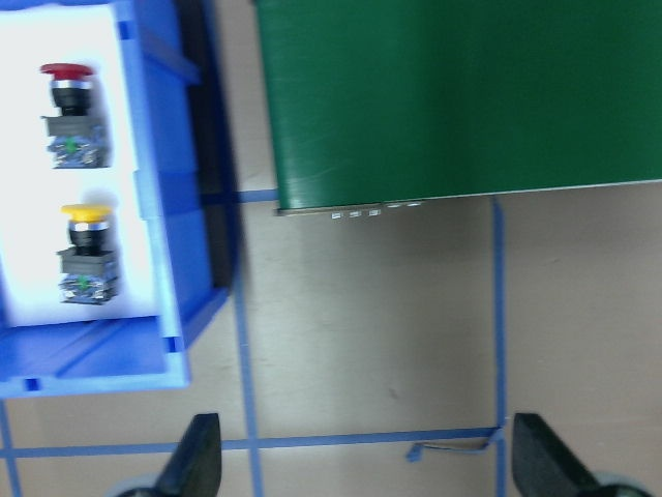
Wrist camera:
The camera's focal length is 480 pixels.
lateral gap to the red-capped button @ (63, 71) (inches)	8 to the left
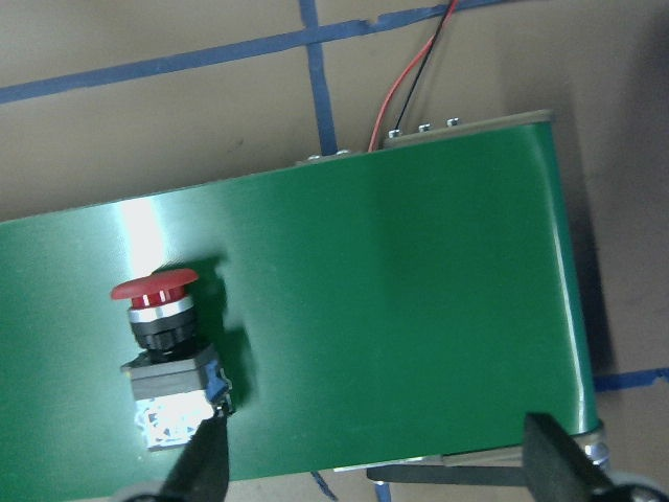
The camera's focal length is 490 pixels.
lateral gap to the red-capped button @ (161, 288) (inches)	4 to the left
